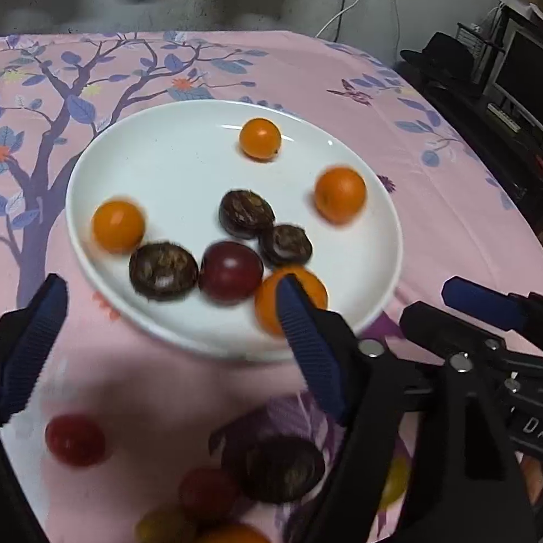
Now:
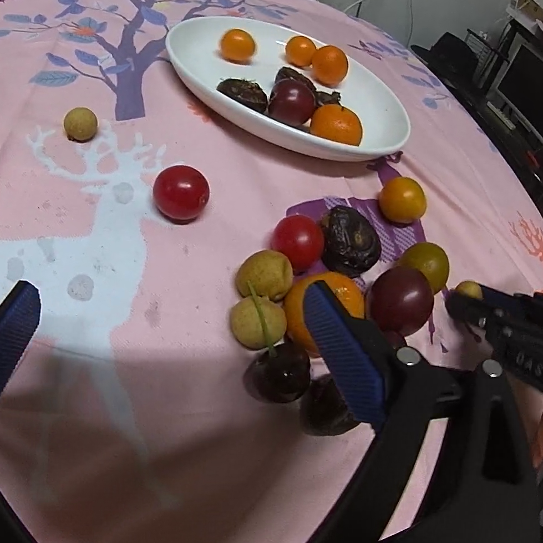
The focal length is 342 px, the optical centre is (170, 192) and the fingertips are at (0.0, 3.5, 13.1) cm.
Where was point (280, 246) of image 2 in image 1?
[181, 505]
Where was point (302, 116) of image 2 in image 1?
[242, 292]
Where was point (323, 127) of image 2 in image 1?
[270, 309]
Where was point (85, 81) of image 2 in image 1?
out of view
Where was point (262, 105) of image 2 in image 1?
[189, 283]
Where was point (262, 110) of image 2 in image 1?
[189, 289]
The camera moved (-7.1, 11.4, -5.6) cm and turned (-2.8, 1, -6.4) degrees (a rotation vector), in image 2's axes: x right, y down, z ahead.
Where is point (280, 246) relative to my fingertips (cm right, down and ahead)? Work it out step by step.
In image 1: (181, 505)
Lens distortion: too large to triangulate
Depth ≈ 17.2 cm
Right of the camera ≈ 5.8 cm
Down from the camera ≈ 2.8 cm
Offset = (right, down, depth) − fingertips = (5.8, 2.8, 17.2) − (0.0, 3.5, 13.1) = (5.8, -0.7, 4.1) cm
Between the fingers? no
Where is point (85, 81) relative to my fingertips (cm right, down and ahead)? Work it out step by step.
In image 1: out of view, so can't triangulate
Depth ≈ 28.6 cm
Right of the camera ≈ -7.6 cm
Down from the camera ≈ -9.9 cm
Offset = (right, down, depth) − fingertips = (-7.6, -9.9, 28.6) − (0.0, 3.5, 13.1) = (-7.6, -13.4, 15.5) cm
Between the fingers? no
